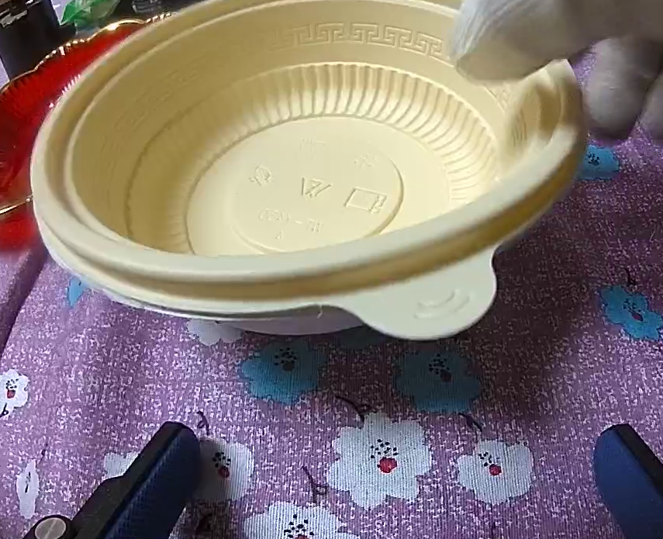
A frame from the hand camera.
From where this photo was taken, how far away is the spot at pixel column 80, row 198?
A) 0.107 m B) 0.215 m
A
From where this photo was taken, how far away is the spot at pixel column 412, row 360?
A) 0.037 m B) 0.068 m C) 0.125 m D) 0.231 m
C
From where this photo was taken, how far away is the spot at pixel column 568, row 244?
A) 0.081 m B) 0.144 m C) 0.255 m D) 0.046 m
B
